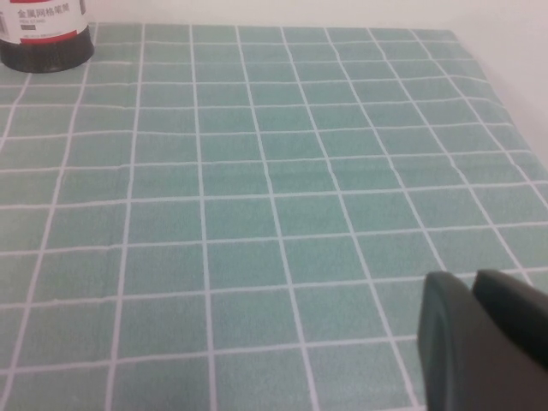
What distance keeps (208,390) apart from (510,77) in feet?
1.815

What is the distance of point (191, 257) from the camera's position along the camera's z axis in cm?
31.5

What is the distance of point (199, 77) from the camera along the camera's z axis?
480 millimetres

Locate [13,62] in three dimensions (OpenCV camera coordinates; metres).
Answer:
(-0.223, -0.131, 0.457)

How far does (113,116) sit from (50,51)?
0.320 feet

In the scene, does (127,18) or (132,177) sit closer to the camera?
(132,177)

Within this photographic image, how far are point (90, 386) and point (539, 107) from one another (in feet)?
2.004

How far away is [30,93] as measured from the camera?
1.432 ft

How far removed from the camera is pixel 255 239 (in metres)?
0.331

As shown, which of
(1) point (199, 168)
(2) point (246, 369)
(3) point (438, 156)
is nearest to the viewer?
(2) point (246, 369)

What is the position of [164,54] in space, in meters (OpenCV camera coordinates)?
(-0.100, -0.154, 0.509)

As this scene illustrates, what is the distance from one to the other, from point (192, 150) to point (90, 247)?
0.385 ft

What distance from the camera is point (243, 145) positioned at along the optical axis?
1.331 feet

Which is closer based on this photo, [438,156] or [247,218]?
[247,218]

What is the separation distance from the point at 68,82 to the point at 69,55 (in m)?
0.032

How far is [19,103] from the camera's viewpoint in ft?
1.391

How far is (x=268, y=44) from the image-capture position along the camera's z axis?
1.771 ft

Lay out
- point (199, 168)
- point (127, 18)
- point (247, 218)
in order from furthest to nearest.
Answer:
point (127, 18)
point (199, 168)
point (247, 218)

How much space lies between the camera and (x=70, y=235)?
1.054ft

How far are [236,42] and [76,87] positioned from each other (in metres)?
0.175

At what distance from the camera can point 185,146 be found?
1.309 ft

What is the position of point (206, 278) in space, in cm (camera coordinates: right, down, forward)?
(-3.5, 4.0, 30.4)
